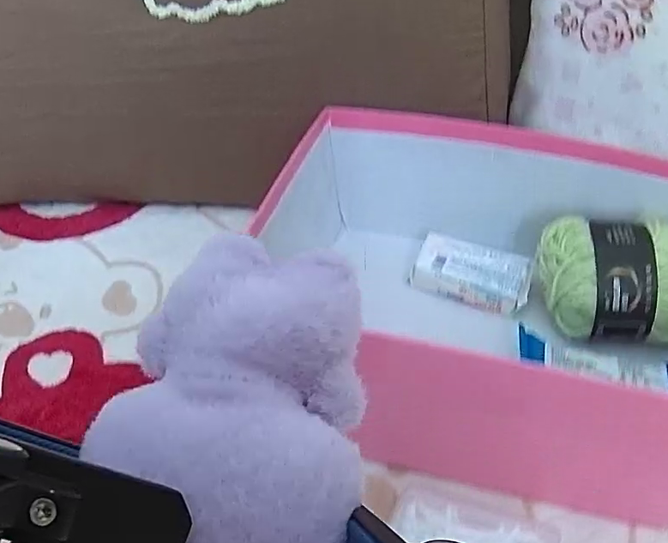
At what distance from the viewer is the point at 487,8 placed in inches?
16.14

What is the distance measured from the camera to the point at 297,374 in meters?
0.144

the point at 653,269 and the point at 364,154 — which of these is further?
the point at 364,154

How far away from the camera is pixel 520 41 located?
0.456 meters

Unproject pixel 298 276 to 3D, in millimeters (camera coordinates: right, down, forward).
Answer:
(-8, 1, 152)

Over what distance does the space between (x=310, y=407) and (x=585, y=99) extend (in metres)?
0.355

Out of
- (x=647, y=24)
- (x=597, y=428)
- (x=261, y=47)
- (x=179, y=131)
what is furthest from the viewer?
(x=179, y=131)

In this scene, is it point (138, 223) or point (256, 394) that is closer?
point (256, 394)

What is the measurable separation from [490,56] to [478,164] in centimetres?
7.9

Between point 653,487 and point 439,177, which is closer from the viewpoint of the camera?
point 653,487

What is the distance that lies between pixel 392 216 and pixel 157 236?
195mm

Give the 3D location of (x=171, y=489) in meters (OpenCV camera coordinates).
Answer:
(-0.032, 0.044, 0.121)

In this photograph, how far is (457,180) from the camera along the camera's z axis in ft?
1.481

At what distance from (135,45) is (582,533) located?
464mm

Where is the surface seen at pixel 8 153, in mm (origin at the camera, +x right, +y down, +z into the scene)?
(-300, -121, 543)

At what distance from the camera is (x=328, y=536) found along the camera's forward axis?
127mm

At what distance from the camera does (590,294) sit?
37.7 cm

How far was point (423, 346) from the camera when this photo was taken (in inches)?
11.00

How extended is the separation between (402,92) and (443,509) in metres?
0.277

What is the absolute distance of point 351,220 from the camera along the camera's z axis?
50.7cm

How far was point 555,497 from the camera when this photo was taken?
324 mm

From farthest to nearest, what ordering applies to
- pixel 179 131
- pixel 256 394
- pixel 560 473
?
pixel 179 131 → pixel 560 473 → pixel 256 394

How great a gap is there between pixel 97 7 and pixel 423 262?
333 millimetres
